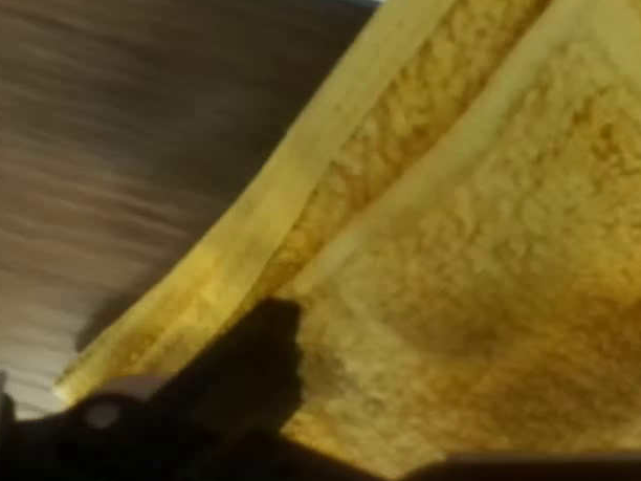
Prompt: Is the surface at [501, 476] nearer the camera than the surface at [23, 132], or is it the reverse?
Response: The closer one is the surface at [501, 476].

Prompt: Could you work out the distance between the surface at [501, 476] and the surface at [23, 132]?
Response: Best guess: 10 cm.

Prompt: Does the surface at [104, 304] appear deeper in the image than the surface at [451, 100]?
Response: Yes.

